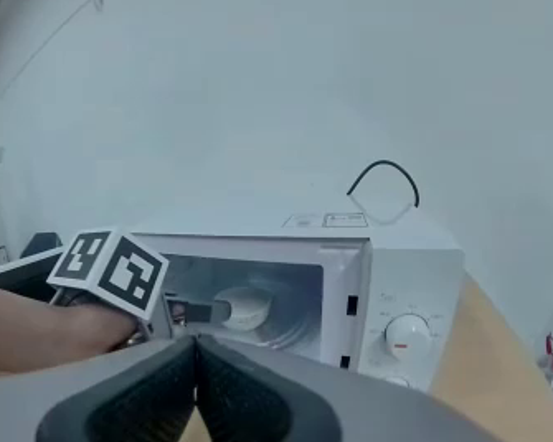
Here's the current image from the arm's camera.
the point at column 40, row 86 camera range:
36.9 inches.
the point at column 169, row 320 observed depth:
8.7 inches.
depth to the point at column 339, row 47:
25.6 inches.
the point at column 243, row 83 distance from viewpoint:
28.8 inches.
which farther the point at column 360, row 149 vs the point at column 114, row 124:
The point at column 114, row 124.
